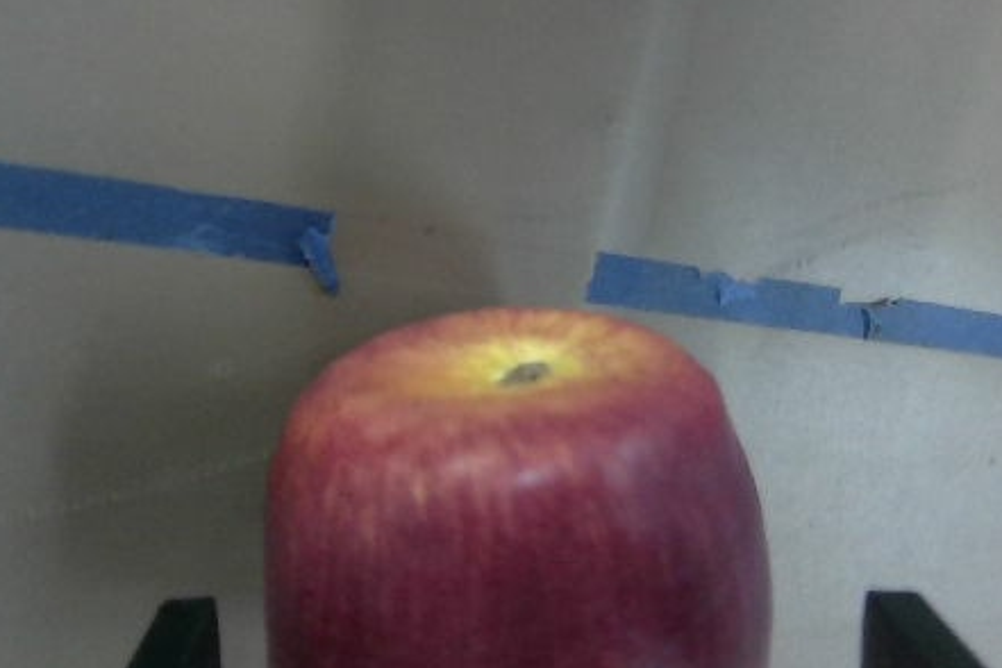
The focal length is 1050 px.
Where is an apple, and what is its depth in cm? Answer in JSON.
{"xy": [519, 582], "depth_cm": 13.1}
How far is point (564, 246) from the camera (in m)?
0.191
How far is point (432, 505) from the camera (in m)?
0.134
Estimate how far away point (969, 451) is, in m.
0.242
